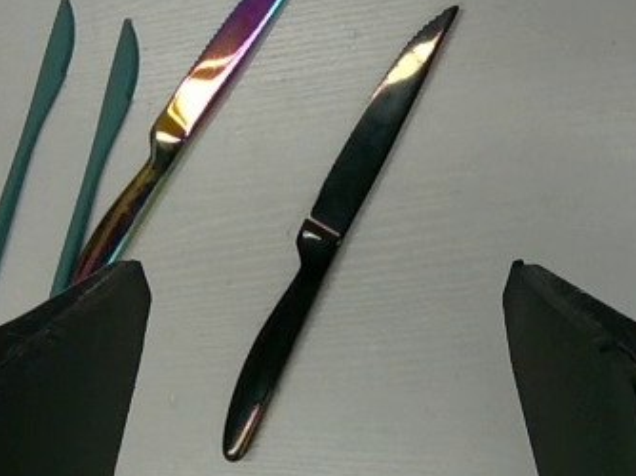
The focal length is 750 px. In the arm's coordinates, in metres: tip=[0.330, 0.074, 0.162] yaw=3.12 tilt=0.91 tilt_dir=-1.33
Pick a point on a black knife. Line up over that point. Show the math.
Black knife: pixel (358, 162)
Going straight down, the gripper lands at: (456, 230)
Offset right in the picture ≈ -0.041 m
Offset up in the picture ≈ 0.027 m
Picture right, in the arm's axes = (cos(yaw), sin(yaw)) = (cos(3.12), sin(3.12)) = (-1.000, 0.022)
Picture up, in the arm's axes = (-sin(yaw), cos(yaw)) = (-0.022, -1.000)
Move = offset right × picture right + offset up × picture up = -0.041 × (-1.000, 0.022) + 0.027 × (-0.022, -1.000) = (0.040, -0.028) m
Goal = tip + move = (0.330, 0.074) + (0.040, -0.028) = (0.370, 0.046) m
Distance to move = √(0.040² + (-0.028)²) = 0.049 m
Lined up to begin with (within 0.02 m)? 0.049 ≥ 0.02, so no
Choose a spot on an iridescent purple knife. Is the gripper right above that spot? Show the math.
Iridescent purple knife: pixel (240, 33)
Going straight down, the gripper lands at: (456, 230)
Offset right in the picture ≈ -0.094 m
Offset up in the picture ≈ 0.085 m
Picture right, in the arm's axes = (cos(yaw), sin(yaw)) = (cos(3.12), sin(3.12)) = (-1.000, 0.022)
Picture up, in the arm's axes = (-sin(yaw), cos(yaw)) = (-0.022, -1.000)
Move = offset right × picture right + offset up × picture up = -0.094 × (-1.000, 0.022) + 0.085 × (-0.022, -1.000) = (0.092, -0.087) m
Goal = tip + move = (0.330, 0.074) + (0.092, -0.087) = (0.422, -0.013) m
Distance to move = √(0.092² + (-0.087)²) = 0.127 m
Lined up (within 0.02 m)? 0.127 ≥ 0.02, so no
